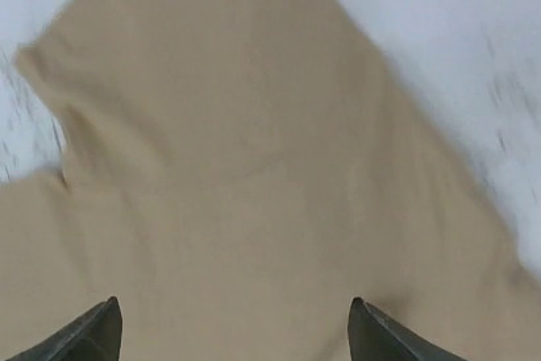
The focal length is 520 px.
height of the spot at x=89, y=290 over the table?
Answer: 0.0 centimeters
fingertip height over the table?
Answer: 16.6 centimeters
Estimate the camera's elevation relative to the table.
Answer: 30.5 centimeters
